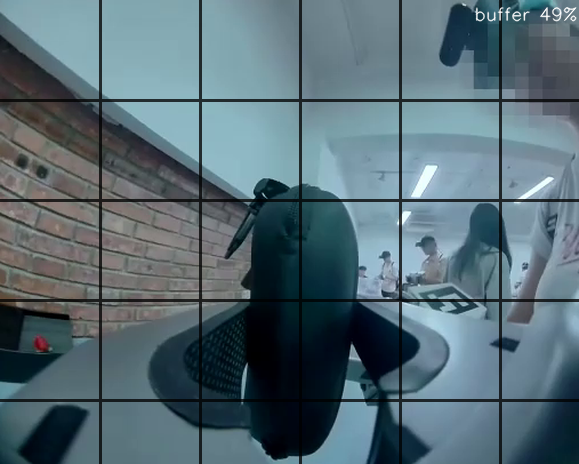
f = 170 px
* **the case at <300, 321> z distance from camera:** 9.3 cm
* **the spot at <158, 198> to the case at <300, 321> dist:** 68.7 cm
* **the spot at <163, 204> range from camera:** 57.0 cm
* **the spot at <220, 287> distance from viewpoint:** 86.1 cm
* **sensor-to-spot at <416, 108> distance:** 89.9 cm
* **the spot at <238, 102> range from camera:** 67.2 cm
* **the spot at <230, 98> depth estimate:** 63.0 cm
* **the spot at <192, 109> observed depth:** 49.2 cm
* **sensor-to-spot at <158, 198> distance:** 54.8 cm
